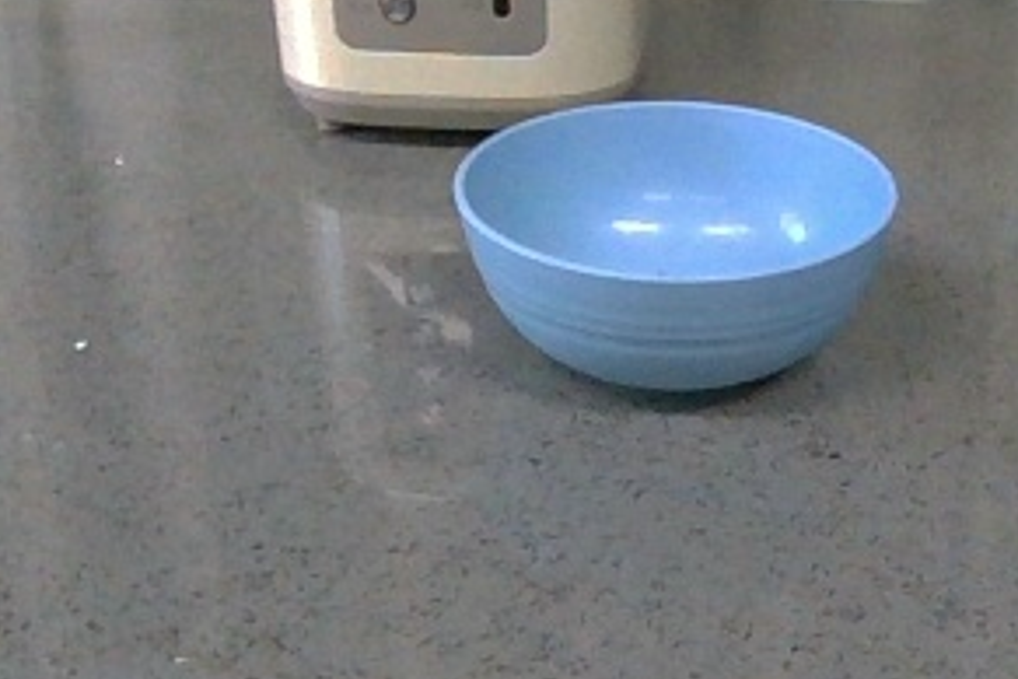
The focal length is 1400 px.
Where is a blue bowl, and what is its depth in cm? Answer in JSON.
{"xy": [673, 246], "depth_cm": 48.3}
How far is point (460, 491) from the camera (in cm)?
38.0
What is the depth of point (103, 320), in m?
0.454
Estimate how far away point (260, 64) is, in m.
0.676
